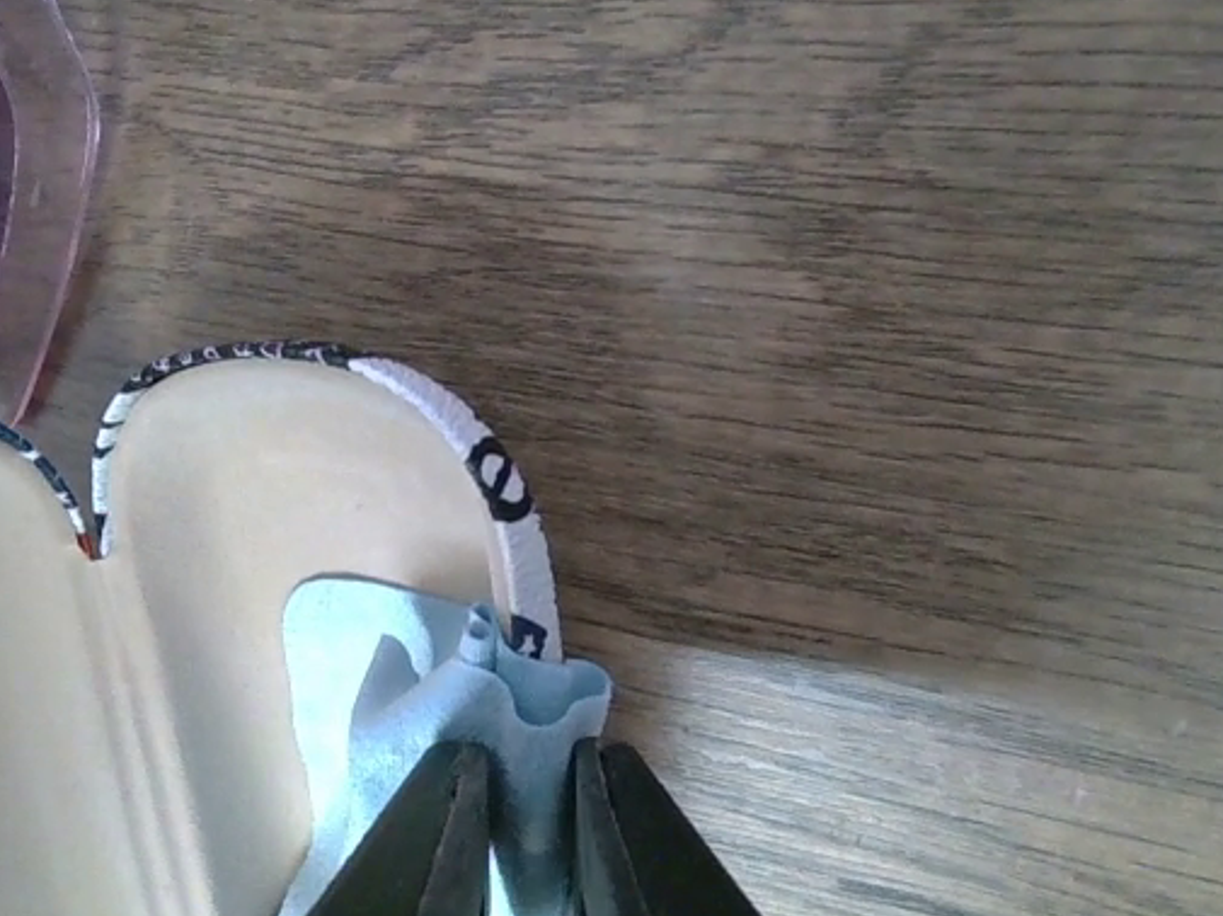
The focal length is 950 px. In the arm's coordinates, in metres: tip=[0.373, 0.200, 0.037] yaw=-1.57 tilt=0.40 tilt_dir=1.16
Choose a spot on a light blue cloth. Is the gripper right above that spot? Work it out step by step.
Light blue cloth: at (398, 670)
Where the gripper would land: (529, 799)
Offset right in the image ≈ -0.020 m
Offset up in the image ≈ 0.005 m
Image right, in the arm's axes = (cos(yaw), sin(yaw)) = (cos(-1.57), sin(-1.57)) = (0.001, -1.000)
Image up, in the arm's axes = (-sin(yaw), cos(yaw)) = (1.000, 0.001)
Move = offset right × image right + offset up × image up = -0.020 × (0.001, -1.000) + 0.005 × (1.000, 0.001) = (0.005, 0.020) m
Target = tip + move = (0.373, 0.200) + (0.005, 0.020) = (0.378, 0.220) m
Distance to move = √(0.005² + 0.020²) = 0.021 m
Lined up (within 0.02 m)? 0.021 ≥ 0.02, so no
